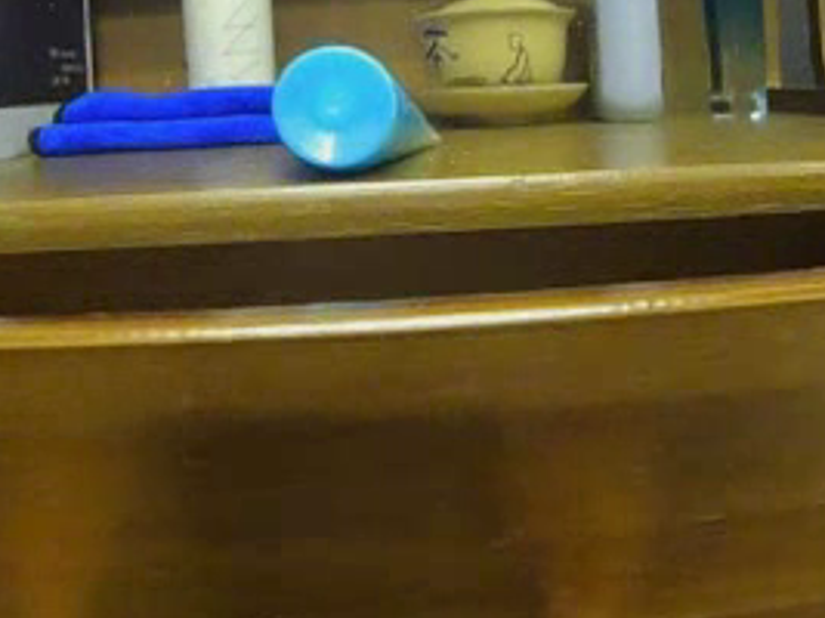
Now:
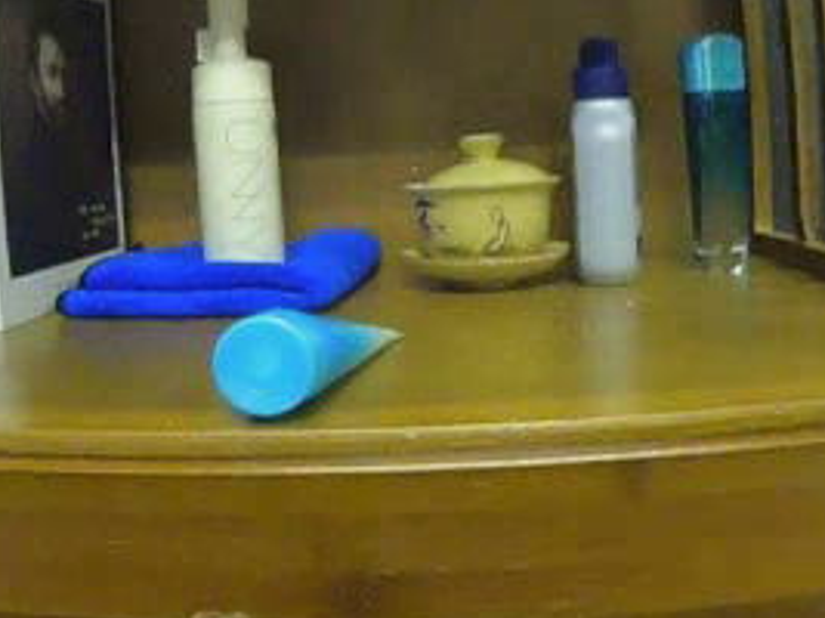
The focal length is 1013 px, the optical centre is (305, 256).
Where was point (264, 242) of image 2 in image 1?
[257, 74]
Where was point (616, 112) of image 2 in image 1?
out of view
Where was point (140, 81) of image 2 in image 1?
out of view
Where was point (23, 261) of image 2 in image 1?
out of view
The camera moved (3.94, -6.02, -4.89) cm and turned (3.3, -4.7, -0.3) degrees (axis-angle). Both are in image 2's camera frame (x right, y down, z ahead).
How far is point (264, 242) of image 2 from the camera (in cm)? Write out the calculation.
Same point in image 1: (257, 74)
Lens distortion: too large to triangulate
Depth by eye ≈ 55.2 cm
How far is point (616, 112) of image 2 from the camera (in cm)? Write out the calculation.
Same point in image 1: out of view, so can't triangulate
Depth by eye ≈ 50.5 cm
